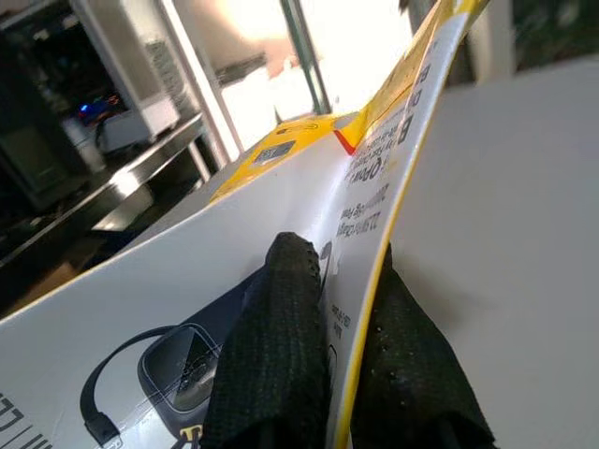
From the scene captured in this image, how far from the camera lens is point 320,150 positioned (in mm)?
132

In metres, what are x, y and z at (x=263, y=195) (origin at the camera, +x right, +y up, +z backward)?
(-0.012, 0.008, -0.121)

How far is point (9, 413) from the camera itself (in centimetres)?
8.9

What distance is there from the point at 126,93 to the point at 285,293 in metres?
1.130

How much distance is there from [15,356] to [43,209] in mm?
869

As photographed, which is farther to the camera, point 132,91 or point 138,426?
point 132,91

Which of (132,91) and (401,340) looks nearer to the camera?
(401,340)

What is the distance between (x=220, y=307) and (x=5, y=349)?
1.98 inches

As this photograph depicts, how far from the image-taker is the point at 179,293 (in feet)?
0.346

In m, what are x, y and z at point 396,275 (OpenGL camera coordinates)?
(0.019, -0.011, -0.074)

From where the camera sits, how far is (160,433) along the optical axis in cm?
9.8

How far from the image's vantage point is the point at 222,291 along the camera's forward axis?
0.367 ft

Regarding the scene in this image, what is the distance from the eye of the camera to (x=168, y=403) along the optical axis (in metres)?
0.100

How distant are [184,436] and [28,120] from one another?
37.75 inches

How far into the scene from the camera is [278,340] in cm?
6.0

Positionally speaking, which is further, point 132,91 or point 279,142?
point 132,91

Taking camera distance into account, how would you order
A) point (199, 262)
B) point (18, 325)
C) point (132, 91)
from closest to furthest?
point (18, 325) < point (199, 262) < point (132, 91)

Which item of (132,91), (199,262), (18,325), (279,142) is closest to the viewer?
(18,325)

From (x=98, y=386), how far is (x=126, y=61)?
113.9 centimetres

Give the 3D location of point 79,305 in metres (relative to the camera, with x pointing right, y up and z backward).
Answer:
(-0.054, -0.020, -0.091)

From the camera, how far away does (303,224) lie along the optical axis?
0.126m

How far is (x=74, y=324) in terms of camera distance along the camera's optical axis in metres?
0.091

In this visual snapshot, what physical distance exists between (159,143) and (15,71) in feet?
1.184
